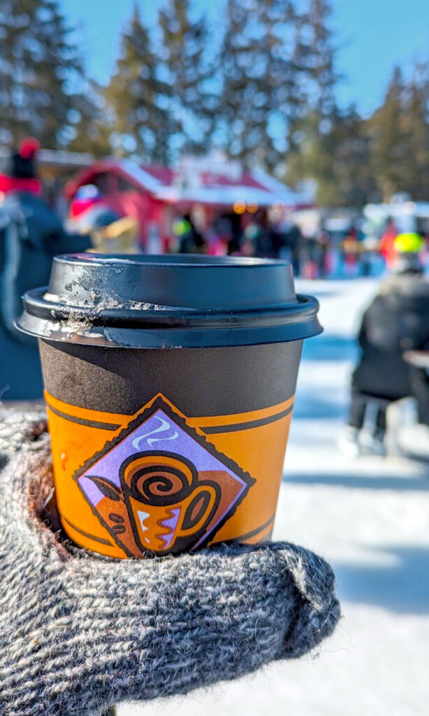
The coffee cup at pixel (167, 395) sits 213 millimetres from the camera.
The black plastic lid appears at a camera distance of 209 millimetres.
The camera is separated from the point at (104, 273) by 214 millimetres.
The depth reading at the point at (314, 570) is 230 millimetres.
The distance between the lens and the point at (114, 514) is 226 millimetres.
